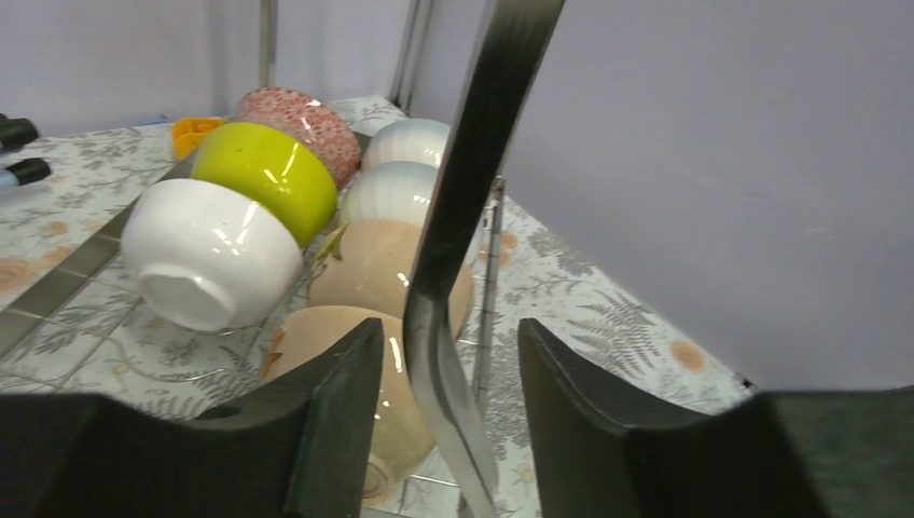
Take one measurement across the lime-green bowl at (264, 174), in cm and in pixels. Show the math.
True size ≈ 10.5 cm
Opposite edges: (207, 135), (333, 216)
Size in pixels = sqrt((333 - 207)^2 + (216 - 135)^2) = 150 px
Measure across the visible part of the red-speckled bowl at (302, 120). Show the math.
True size ≈ 10.2 cm
Opposite edges: (249, 92), (356, 164)
Size in pixels = sqrt((356 - 249)^2 + (164 - 92)^2) = 129 px
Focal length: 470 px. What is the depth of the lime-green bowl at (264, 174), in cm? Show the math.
Distance = focal length * true size / size in pixels = 470 * 10.5 / 150 = 32.9 cm
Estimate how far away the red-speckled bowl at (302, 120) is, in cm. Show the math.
Distance = focal length * true size / size in pixels = 470 * 10.2 / 129 = 37.2 cm
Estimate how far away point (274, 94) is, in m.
0.37
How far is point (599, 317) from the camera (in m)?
0.51
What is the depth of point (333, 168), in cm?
39.4
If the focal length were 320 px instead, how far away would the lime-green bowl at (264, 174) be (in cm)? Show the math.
Distance = focal length * true size / size in pixels = 320 * 10.5 / 150 = 22.4 cm
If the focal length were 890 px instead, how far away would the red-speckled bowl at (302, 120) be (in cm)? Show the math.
Distance = focal length * true size / size in pixels = 890 * 10.2 / 129 = 70.4 cm
